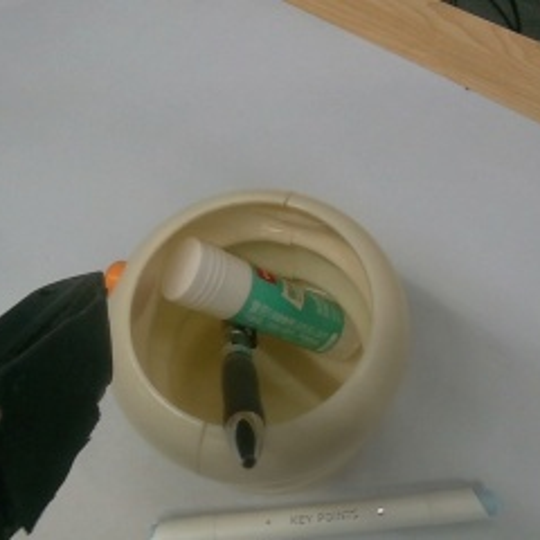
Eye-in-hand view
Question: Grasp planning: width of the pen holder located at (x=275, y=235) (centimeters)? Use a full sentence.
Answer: The true width of the pen holder located at (x=275, y=235) is 9.6 cm.

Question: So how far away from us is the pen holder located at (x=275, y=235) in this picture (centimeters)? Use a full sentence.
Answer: The range from the camera to the pen holder located at (x=275, y=235) is 20.1 cm.

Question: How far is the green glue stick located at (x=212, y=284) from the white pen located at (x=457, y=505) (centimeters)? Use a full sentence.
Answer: A straight line from the green glue stick located at (x=212, y=284) to the white pen located at (x=457, y=505) would be 13.9 cm long.

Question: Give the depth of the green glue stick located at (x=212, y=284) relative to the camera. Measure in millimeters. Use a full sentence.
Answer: The camera is separated from the green glue stick located at (x=212, y=284) by 180 mm.

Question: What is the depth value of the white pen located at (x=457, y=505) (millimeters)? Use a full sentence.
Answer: In camera coordinates, the white pen located at (x=457, y=505) has a depth of 205 mm.

